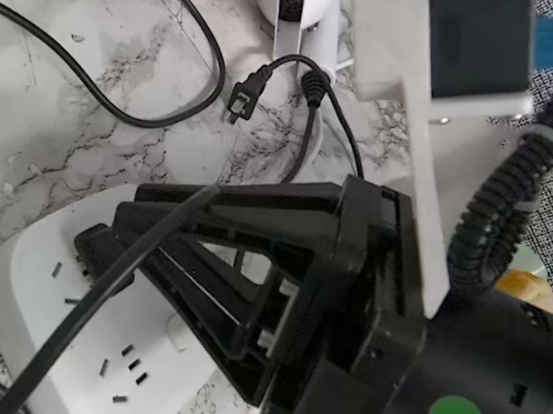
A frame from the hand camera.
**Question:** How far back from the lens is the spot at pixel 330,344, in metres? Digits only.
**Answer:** 0.161

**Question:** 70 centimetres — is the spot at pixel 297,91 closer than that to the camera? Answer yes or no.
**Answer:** Yes.

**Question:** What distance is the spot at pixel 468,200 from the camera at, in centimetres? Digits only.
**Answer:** 16.9

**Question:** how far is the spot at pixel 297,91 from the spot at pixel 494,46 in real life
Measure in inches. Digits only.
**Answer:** 13.3

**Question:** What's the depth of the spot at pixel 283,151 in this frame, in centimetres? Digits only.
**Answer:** 43.3

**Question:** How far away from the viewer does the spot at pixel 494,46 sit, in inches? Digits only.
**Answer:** 5.9

